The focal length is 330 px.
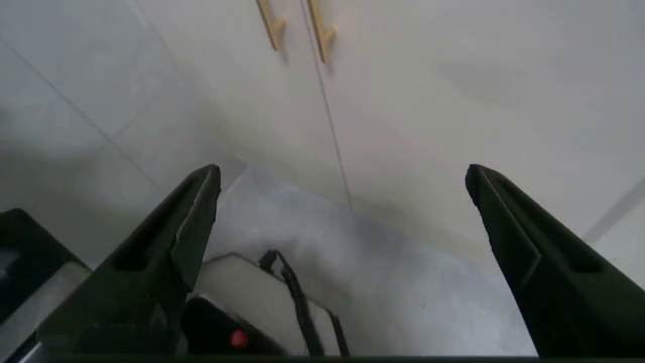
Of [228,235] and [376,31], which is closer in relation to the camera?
[376,31]

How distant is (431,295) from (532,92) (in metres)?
0.543

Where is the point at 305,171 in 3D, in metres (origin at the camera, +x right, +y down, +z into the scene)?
(-0.038, -0.021, 0.785)

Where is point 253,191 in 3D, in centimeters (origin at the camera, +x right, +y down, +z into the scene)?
(-20.5, 3.0, 98.9)

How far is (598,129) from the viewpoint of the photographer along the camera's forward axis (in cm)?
30.1

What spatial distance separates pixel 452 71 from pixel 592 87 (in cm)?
11.6

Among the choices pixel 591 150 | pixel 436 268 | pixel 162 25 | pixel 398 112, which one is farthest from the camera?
pixel 436 268

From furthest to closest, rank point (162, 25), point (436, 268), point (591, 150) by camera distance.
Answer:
1. point (436, 268)
2. point (162, 25)
3. point (591, 150)

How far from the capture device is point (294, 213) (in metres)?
0.920

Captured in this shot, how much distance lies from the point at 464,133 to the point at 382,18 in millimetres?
168

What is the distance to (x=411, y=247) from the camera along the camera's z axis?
2.606 feet

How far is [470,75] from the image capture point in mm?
325

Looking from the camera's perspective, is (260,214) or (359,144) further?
(260,214)

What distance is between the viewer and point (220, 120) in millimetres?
804

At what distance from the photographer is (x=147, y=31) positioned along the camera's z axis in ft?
2.060

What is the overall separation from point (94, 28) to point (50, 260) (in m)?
0.395

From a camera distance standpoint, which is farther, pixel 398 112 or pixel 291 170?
pixel 291 170

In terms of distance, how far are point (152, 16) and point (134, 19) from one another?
0.069 meters

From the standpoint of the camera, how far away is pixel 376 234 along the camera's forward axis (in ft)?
2.734

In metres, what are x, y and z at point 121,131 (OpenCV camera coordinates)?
(-0.424, -0.104, 0.694)

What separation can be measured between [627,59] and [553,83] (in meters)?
0.049

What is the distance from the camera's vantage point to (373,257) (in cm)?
80.4

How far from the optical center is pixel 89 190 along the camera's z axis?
693mm
